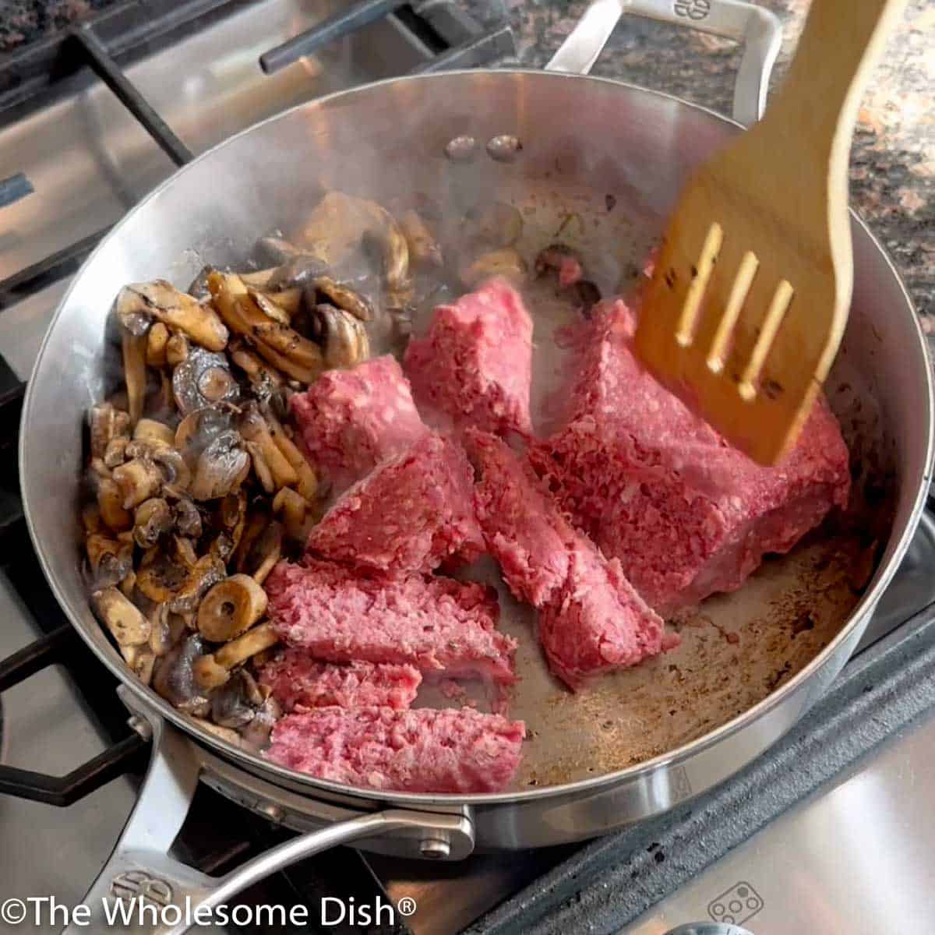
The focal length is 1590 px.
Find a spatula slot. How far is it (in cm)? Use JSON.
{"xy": [698, 285], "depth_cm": 49.2}
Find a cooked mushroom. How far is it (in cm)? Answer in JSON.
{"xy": [265, 330], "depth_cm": 54.9}
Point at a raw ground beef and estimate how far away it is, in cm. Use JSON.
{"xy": [678, 477], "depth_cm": 52.0}
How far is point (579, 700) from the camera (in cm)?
50.6
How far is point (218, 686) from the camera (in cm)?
49.1
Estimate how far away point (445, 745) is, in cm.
47.1
